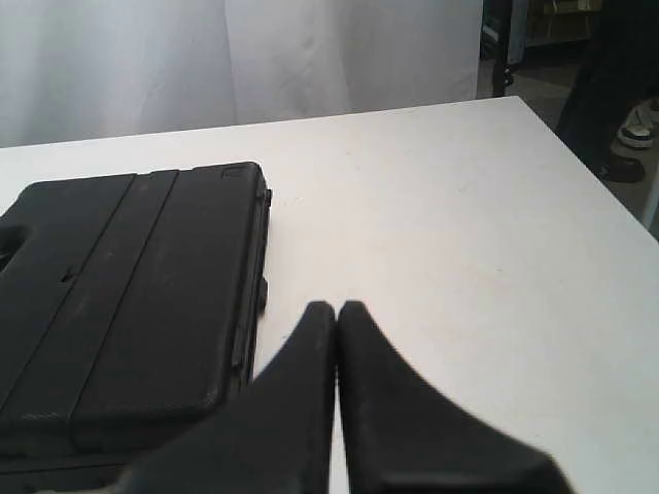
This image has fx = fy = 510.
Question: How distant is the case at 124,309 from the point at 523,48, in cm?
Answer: Around 267.7 cm.

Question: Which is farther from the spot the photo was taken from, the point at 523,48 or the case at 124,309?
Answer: The more distant is the point at 523,48.

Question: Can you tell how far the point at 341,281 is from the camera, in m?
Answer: I'd say 0.402 m.

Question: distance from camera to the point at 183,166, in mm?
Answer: Maybe 590 mm.

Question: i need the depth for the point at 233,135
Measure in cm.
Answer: Roughly 64.7 cm from the viewpoint.

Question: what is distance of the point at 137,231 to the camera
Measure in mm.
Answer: It's about 380 mm away.

